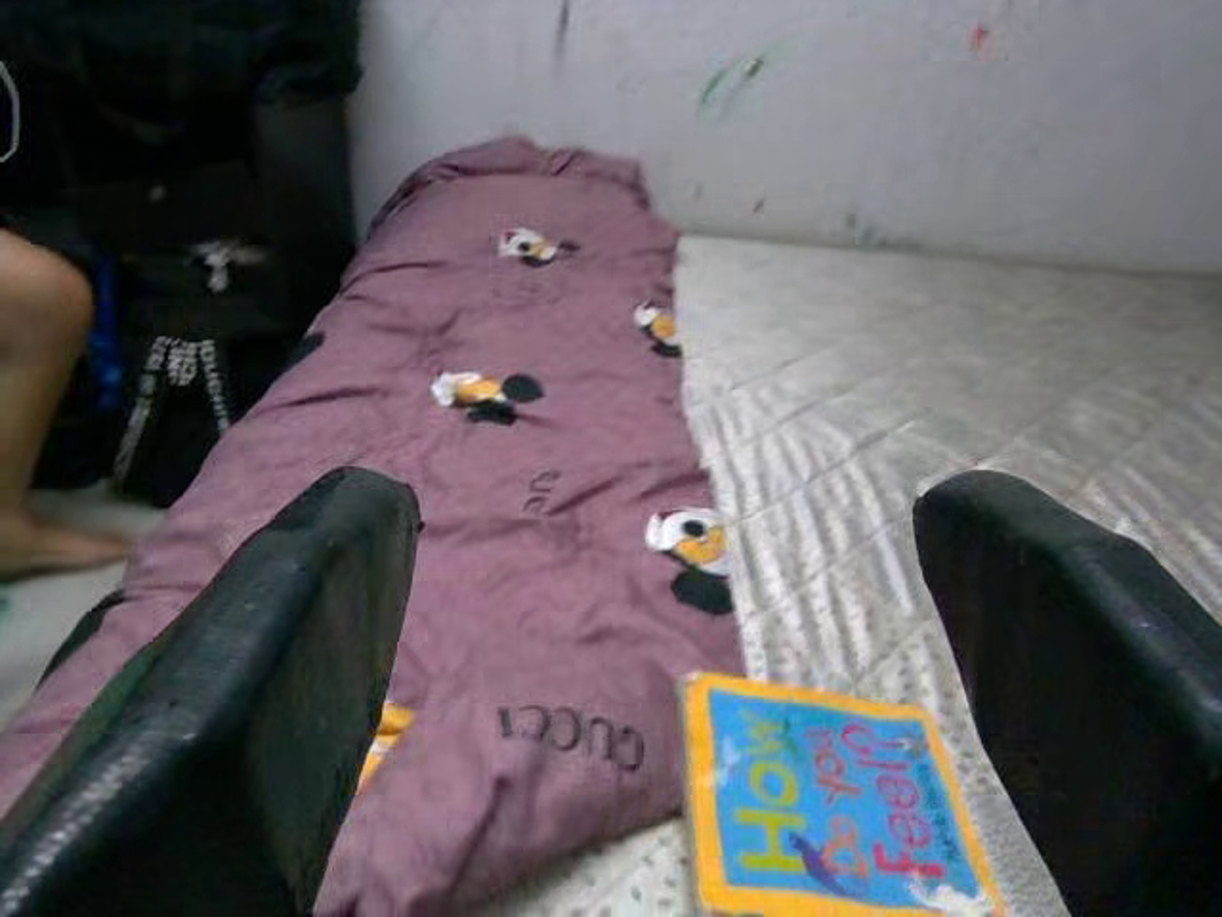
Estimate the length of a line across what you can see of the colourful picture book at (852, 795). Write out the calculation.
True size ≈ 16.6 cm
Endpoints: (688, 795), (963, 795)
Size in the image = 963 - 688 = 275 px
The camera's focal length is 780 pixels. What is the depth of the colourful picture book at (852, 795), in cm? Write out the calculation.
Distance = focal length * true size / size in the image = 780 * 16.6 / 275 = 47.1 cm
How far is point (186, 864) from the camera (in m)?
0.06
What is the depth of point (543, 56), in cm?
133.3
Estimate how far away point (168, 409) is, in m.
1.18
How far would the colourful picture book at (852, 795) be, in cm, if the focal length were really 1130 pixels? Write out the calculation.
Distance = focal length * true size / size in the image = 1130 * 16.6 / 275 = 68.2 cm
